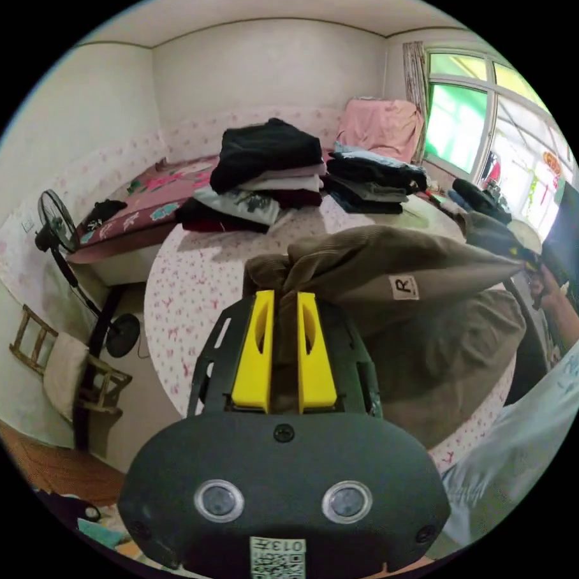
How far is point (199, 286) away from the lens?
0.38 meters

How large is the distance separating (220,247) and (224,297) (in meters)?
0.18

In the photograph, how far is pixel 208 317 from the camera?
333 millimetres

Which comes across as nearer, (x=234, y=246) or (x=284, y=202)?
(x=234, y=246)

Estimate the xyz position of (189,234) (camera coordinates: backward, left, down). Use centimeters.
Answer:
(-52.0, 32.8, -18.1)

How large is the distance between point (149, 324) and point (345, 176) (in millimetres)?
812

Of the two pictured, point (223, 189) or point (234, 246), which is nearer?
point (223, 189)

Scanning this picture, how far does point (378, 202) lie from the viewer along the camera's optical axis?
0.59 m

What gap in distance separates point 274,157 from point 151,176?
237.6 cm

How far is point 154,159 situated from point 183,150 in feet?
1.41

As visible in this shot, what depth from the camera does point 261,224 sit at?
46.4cm

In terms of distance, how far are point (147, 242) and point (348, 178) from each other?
1.13 metres

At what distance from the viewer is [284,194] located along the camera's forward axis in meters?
0.52

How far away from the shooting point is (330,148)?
1.93 meters

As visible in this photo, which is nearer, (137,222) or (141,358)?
(137,222)

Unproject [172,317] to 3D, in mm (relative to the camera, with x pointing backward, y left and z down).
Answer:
(-330, 248, 59)

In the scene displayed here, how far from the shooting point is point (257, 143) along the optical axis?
35.8cm

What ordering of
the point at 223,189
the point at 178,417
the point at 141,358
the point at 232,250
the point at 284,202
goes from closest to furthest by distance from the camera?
the point at 223,189 < the point at 232,250 < the point at 284,202 < the point at 178,417 < the point at 141,358

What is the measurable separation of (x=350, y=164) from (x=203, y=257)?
627 mm

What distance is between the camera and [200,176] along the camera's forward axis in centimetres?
121.3

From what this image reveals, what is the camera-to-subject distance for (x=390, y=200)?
1.921 feet

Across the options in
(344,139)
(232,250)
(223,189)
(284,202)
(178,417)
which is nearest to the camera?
(223,189)

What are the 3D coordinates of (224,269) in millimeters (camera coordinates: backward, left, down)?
(-418, 159, -50)
